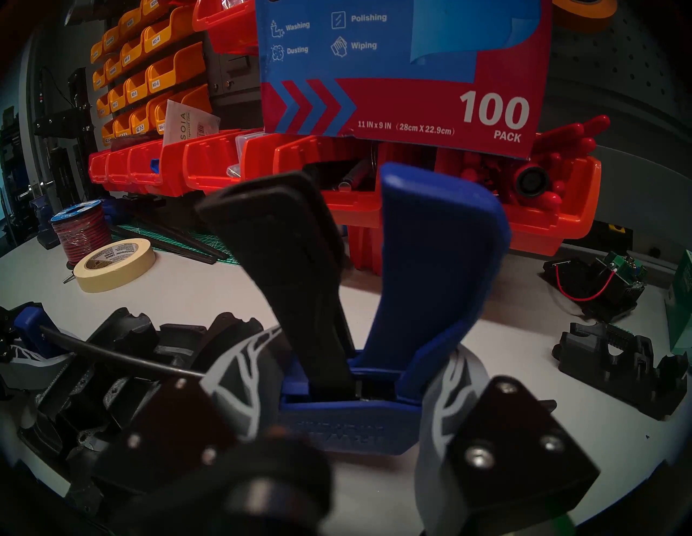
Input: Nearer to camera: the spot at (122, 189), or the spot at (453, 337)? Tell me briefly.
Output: The closer one is the spot at (453, 337).
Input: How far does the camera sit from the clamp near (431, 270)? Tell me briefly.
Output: 6.9 cm or so.
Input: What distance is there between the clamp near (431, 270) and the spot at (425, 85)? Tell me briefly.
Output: Just about 12.2 cm.
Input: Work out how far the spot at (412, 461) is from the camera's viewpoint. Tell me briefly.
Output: Looks like 13.9 cm.
